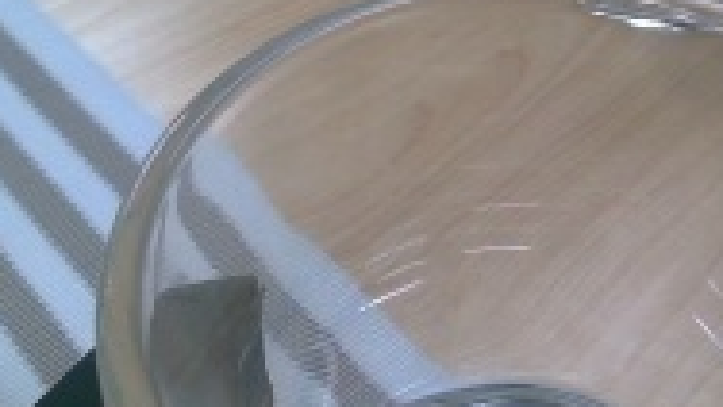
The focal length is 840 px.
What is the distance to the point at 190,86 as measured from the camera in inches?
11.17

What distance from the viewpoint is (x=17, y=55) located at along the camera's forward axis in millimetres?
300

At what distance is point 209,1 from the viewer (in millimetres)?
315

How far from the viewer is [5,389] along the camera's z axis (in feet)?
0.69

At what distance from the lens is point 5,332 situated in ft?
0.73

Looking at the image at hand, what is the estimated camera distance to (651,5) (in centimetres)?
11.3
